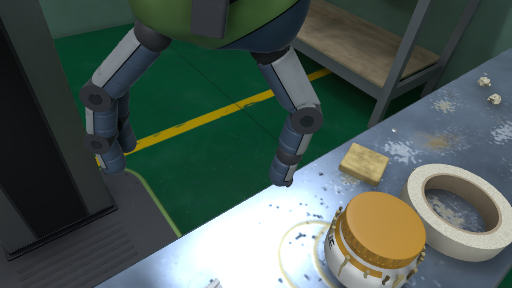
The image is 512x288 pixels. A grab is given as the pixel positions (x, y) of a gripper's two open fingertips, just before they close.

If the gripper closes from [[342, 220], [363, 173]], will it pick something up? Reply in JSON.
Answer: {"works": false, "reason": "finger_hits_object"}

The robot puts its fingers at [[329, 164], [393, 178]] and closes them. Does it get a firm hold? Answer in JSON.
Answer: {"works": true}

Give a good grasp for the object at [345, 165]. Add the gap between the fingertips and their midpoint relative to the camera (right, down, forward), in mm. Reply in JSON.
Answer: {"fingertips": [[337, 153], [391, 178]], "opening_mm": 72, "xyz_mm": [136, 28, 416]}

